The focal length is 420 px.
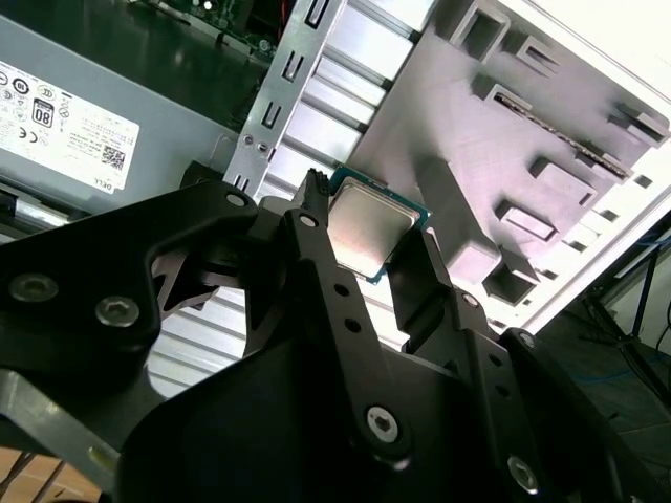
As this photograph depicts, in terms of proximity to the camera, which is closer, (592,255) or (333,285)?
(333,285)

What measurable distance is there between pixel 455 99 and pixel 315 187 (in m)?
0.234

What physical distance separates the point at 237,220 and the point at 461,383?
66mm

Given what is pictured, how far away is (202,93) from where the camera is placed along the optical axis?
310 millimetres

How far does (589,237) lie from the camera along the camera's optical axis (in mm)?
406

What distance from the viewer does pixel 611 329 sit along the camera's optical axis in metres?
1.194

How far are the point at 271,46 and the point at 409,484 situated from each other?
1.010 feet

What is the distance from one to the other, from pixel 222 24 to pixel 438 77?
0.165m

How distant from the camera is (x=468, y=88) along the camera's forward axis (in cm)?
32.6

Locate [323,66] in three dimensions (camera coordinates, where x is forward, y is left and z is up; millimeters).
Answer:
(326, 9, 143)

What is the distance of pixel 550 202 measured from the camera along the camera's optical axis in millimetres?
378

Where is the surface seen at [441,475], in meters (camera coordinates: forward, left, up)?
(0.068, -0.018, -0.038)

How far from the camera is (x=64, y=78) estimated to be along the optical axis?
183 mm

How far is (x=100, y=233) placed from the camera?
0.268ft

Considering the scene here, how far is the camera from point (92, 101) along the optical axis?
0.188 meters

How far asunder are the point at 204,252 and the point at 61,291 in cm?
4.1

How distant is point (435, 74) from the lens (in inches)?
12.64

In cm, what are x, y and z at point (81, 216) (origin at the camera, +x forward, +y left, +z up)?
(21.5, 13.2, 1.7)

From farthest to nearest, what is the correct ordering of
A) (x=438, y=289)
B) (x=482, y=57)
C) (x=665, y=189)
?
(x=665, y=189)
(x=482, y=57)
(x=438, y=289)

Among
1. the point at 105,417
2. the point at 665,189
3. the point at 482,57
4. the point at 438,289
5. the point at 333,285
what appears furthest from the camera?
the point at 665,189

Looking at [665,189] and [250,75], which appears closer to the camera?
[250,75]

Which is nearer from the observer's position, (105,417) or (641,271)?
(105,417)

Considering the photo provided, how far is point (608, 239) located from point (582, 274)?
0.044m
